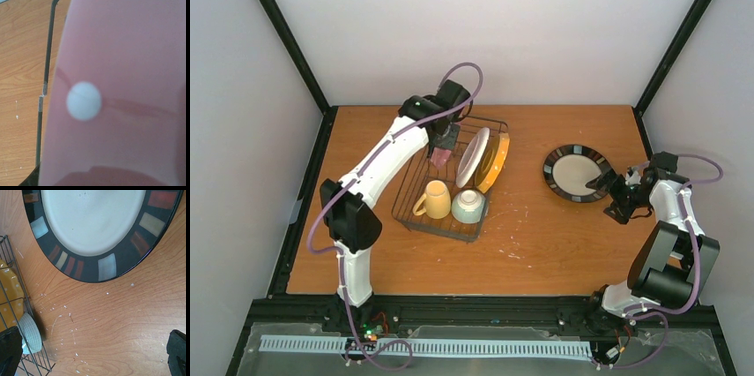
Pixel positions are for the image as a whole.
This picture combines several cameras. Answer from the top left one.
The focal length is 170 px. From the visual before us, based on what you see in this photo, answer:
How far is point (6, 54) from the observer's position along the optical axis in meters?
0.371

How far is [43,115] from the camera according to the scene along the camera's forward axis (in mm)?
333

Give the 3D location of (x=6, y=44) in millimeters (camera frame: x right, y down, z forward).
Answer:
(-206, -115, 374)

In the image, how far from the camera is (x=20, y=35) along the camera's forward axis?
36.9cm

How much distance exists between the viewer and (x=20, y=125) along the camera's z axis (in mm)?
343

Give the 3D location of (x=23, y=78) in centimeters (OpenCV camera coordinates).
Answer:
(-15.5, -3.2, 35.5)

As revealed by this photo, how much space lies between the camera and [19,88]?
1.162 feet

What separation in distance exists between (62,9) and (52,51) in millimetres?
95

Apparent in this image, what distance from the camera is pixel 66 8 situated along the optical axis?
1.160 feet

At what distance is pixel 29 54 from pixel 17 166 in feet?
0.808

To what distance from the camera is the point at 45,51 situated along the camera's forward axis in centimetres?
35.3

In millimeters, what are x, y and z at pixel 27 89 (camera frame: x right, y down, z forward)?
(-144, -8, 350)

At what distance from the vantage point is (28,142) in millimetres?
336

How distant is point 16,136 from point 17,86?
110mm

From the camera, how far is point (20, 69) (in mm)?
359
